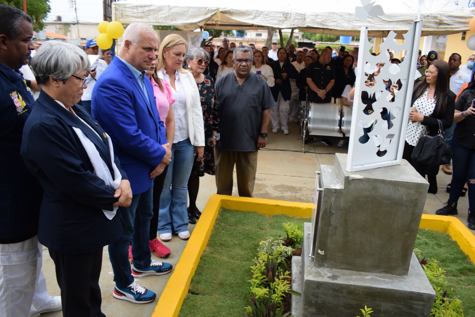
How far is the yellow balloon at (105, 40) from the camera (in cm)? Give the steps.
Edges: (96, 41), (112, 41)
Actual size ~ 26.8 cm
Size in the image = 112 - 96 = 16 px
Focal length ~ 360 px
Depth = focal length * actual size / size in the image = 360 * 26.8 / 16 = 603.0 cm
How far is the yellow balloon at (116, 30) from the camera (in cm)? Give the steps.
Edges: (106, 29), (124, 29)
Actual size ~ 27.6 cm
Size in the image = 124 - 106 = 18 px
Depth = focal length * actual size / size in the image = 360 * 27.6 / 18 = 552.0 cm
